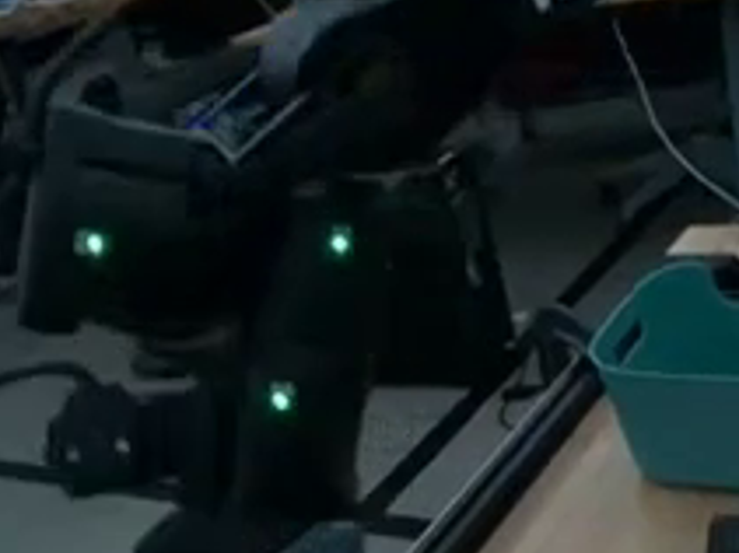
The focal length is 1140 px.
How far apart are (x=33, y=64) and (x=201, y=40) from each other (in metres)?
0.552

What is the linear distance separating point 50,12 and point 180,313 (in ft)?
10.932

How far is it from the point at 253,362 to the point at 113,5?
10.492 feet

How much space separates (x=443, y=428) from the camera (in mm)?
2492

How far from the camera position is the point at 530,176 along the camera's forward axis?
385.1 cm

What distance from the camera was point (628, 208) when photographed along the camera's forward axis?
332.0 cm

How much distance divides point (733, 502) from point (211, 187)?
0.342 meters

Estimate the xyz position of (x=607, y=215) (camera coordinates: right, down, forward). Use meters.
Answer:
(0.695, -0.174, 3.304)

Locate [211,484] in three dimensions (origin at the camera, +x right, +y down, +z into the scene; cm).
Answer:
(-5.5, 7.3, 39.5)

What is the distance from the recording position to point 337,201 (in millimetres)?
391

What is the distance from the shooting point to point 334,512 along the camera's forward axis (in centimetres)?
39.7

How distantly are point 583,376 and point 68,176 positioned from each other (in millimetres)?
433

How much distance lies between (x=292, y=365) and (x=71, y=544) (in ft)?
7.173

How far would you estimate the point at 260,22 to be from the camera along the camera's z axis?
12.734 feet

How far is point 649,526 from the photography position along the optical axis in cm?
57.5

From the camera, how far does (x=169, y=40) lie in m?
3.863

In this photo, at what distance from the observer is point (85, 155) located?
1.237 ft

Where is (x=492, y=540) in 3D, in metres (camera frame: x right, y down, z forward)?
(0.066, 0.143, 0.600)
